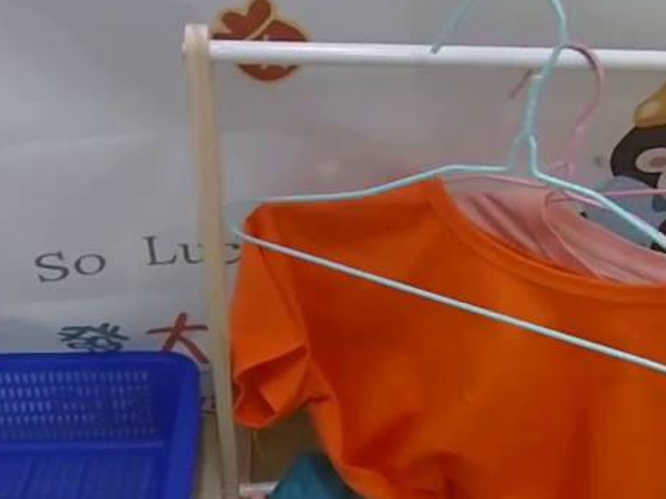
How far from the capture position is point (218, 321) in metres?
0.528

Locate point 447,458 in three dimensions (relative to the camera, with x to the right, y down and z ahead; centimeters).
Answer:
(9.2, 18.8, 60.1)

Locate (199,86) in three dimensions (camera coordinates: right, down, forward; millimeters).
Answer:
(-72, -97, 422)

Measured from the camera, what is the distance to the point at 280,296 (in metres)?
0.581

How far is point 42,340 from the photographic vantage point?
66.7 cm

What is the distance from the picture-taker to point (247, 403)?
0.598 meters

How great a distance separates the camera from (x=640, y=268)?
21.47 inches

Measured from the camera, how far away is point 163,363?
2.276 ft

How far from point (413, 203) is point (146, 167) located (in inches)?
7.61

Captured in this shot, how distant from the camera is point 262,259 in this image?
58.2 cm

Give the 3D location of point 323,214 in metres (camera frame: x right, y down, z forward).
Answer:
(-0.007, -0.028, 0.562)

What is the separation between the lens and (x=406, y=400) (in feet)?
1.964

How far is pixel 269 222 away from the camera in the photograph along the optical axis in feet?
1.900
